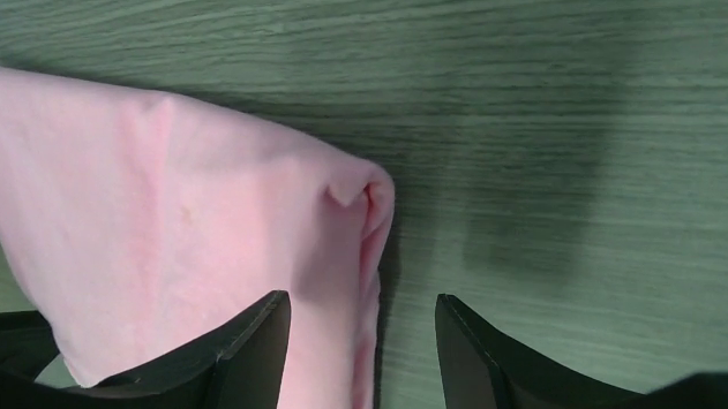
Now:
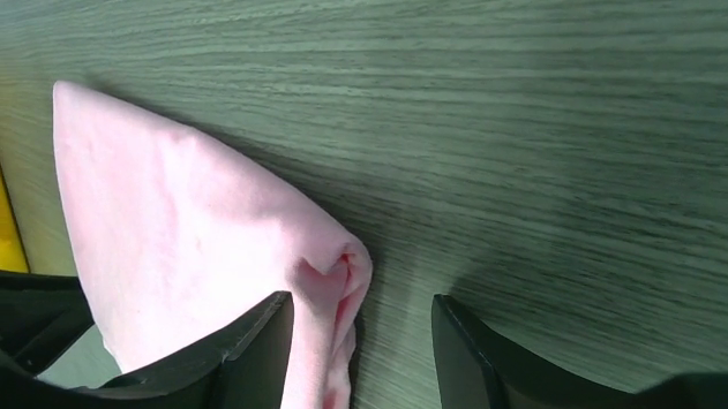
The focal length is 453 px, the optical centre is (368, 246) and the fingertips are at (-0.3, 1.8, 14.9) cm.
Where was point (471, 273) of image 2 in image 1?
[506, 181]
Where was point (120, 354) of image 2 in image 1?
[83, 367]
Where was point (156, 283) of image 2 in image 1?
[129, 275]
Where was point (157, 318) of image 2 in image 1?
[133, 315]
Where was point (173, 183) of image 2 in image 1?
[146, 156]
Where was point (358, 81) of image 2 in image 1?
[372, 6]
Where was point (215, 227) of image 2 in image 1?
[207, 191]
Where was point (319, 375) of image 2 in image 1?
[349, 319]
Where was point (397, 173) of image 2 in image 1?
[421, 95]
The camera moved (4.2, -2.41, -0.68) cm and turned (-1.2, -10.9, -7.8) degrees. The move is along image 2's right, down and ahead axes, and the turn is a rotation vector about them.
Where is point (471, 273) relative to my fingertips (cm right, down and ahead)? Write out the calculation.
In image 1: (506, 181)
Lens distortion: small
Corrected for the turn = (506, 181) rotated by (1.2, 10.9, 7.8) degrees = (617, 193)
Disparity in x = 617 − 471 = 146 px
Pixels from centre = 617 − 368 = 249 px
Depth = (focal length × move right − pixels from centre × move ahead) ÷ disparity = (453 × 4.2 − 249 × (-0.68)) ÷ 146 = (1902.6 − (-169.32)) ÷ 146 = 2071.92 ÷ 146 = 14.2 cm
Right of the camera = (x − centre x) × depth ÷ focal length = (471 − 368) × 14.2 ÷ 453 = 3.2 cm
Down from the camera = (y − centre y) × depth ÷ focal length = (273 − 246) × 14.2 ÷ 453 = 0.8 cm
Offset = (right, down, depth) − fingertips = (3.2, 0.8, 14.2) − (-0.3, 1.8, 14.9) = (3.5, -1.0, -0.7) cm
Would closing now pinch that exact spot? maybe
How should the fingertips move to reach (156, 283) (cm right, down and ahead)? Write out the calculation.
In image 1: (129, 275)
Lens distortion: small
Corrected for the turn = (129, 275) rotated by (1.2, 10.9, 7.8) degrees = (229, 239)
Disparity in x = 229 − 156 = 73 px
Pixels from centre = 229 − 368 = -139 px
Depth = (focal length × move right − pixels from centre × move ahead) ÷ disparity = (453 × 4.2 − (-139) × (-0.68)) ÷ 73 = (1902.6 − 94.52) ÷ 73 = 1808.08 ÷ 73 = 24.8 cm
Right of the camera = (x − centre x) × depth ÷ focal length = (156 − 368) × 24.8 ÷ 453 = -11.6 cm
Down from the camera = (y − centre y) × depth ÷ focal length = (283 − 246) × 24.8 ÷ 453 = 2.0 cm
Offset = (right, down, depth) − fingertips = (-11.6, 2.0, 24.8) − (-0.3, 1.8, 14.9) = (-11.3, 0.2, 9.9) cm
Would closing now pinch that exact spot? no
